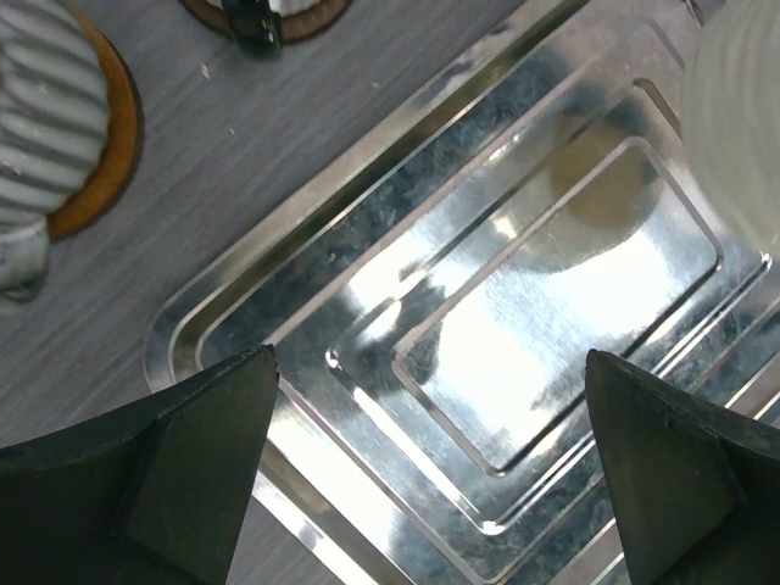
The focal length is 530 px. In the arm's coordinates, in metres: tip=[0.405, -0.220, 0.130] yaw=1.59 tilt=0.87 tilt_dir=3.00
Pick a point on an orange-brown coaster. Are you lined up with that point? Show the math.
Orange-brown coaster: at (88, 204)
Going straight down, the gripper lands at: (391, 328)
Gap right in the image ≈ -0.128 m
Gap up in the image ≈ 0.054 m
Image right, in the arm's axes = (cos(yaw), sin(yaw)) = (cos(1.59), sin(1.59)) = (-0.019, 1.000)
Image up, in the arm's axes = (-sin(yaw), cos(yaw)) = (-1.000, -0.019)
Move = gap right · image right + gap up · image up = -0.128 · (-0.019, 1.000) + 0.054 · (-1.000, -0.019) = (-0.052, -0.129) m
New position = tip + move = (0.405, -0.220) + (-0.052, -0.129) = (0.353, -0.349) m
Length of the move = √((-0.052)² + (-0.129)²) = 0.139 m
Lined up (within 0.02 m)? 0.139 ≥ 0.02, so no
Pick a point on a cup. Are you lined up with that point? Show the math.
Cup: at (14, 78)
Going straight down, the gripper lands at: (391, 328)
Gap right in the image ≈ -0.117 m
Gap up in the image ≈ 0.080 m
Image right, in the arm's axes = (cos(yaw), sin(yaw)) = (cos(1.59), sin(1.59)) = (-0.019, 1.000)
Image up, in the arm's axes = (-sin(yaw), cos(yaw)) = (-1.000, -0.019)
Move = gap right · image right + gap up · image up = -0.117 · (-0.019, 1.000) + 0.080 · (-1.000, -0.019) = (-0.078, -0.119) m
New position = tip + move = (0.405, -0.220) + (-0.078, -0.119) = (0.327, -0.339) m
Length of the move = √((-0.078)² + (-0.119)²) = 0.142 m
Lined up (within 0.02 m)? 0.142 ≥ 0.02, so no
